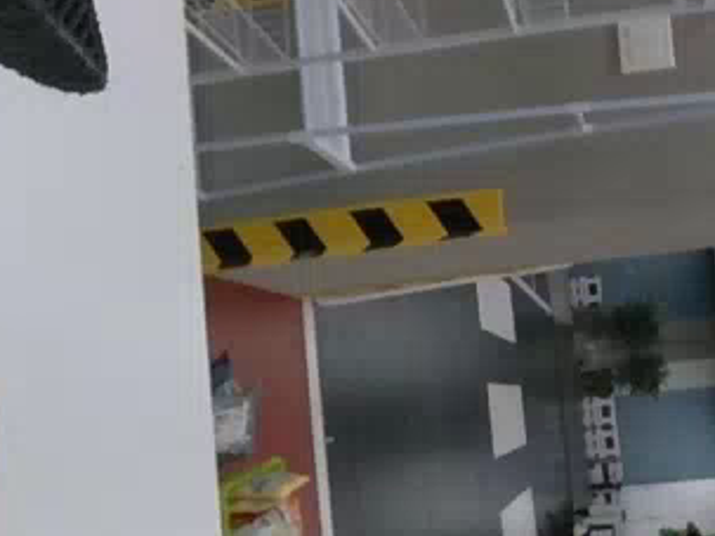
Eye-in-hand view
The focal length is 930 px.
Q: For this image, is the camera closer to point column 659, row 407 or not, when compared with point column 114, row 315?
A: no
Q: In this picture, how far from the camera is point column 638, row 133 (metres)? Just the number.
A: 2.04
Q: Looking at this photo, what's the depth of point column 128, row 463 (metres)? Just the number.
A: 0.47
